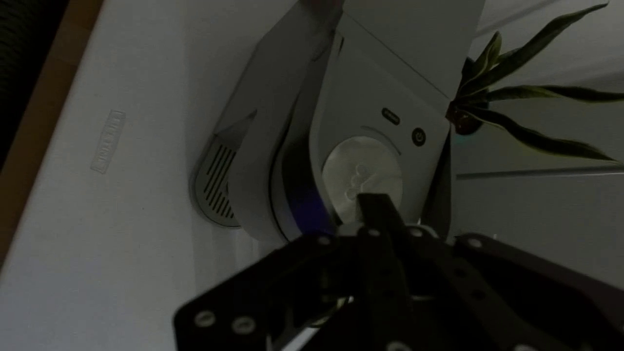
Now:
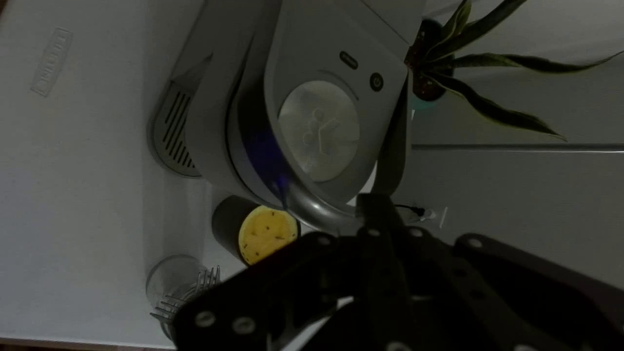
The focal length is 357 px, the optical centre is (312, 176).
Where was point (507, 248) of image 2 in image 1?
on the gripper
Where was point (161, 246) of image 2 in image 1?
hidden
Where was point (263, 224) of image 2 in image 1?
hidden
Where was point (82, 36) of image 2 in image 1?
[133, 114]
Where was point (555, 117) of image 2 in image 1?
[603, 133]
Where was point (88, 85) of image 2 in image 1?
[141, 158]
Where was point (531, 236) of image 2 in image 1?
[596, 262]
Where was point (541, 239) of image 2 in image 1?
[608, 265]
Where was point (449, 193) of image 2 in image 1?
[497, 221]
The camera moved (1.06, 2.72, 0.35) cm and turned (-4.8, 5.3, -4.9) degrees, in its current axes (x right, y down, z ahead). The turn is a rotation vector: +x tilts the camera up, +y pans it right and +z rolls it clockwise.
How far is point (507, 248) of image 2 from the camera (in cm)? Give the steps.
Match in image 1: it moves with the camera, so can't triangulate
Estimated depth ~ 11.7 cm
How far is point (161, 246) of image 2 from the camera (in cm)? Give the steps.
Match in image 1: hidden, so can't triangulate
Estimated depth ~ 46.9 cm
